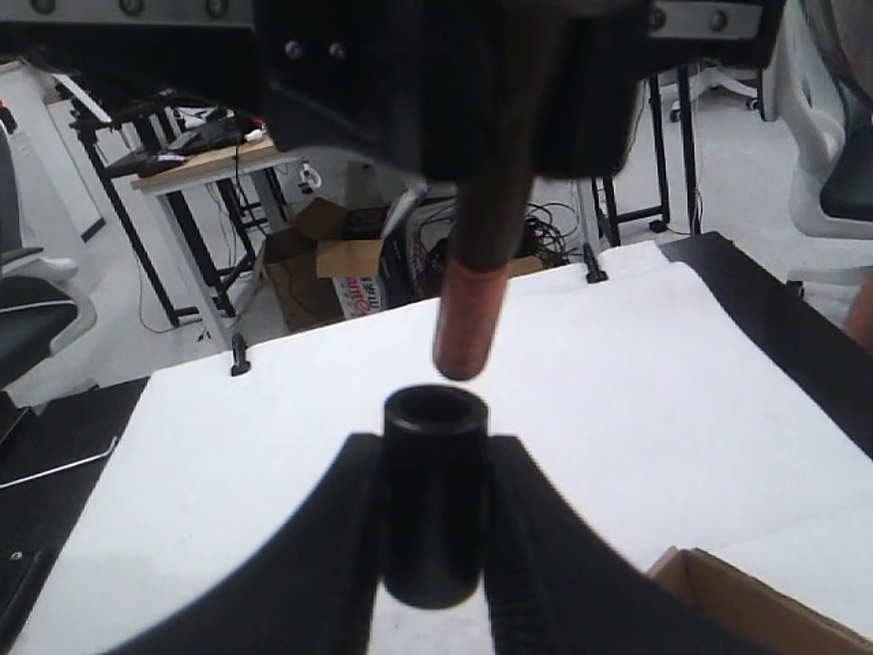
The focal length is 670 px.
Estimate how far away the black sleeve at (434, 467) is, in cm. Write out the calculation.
Real size ≈ 3.6 cm
Endpoints: (429, 609), (437, 385)
Apparent size = sqrt((437 - 429)^2 + (609 - 385)^2) = 224 px
Distance from the camera = focal length * real size / apparent size = 670 * 3.6 / 224 = 10.8 cm
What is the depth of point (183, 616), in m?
0.07
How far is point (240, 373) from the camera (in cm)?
74.2
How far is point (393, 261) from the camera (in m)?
2.14
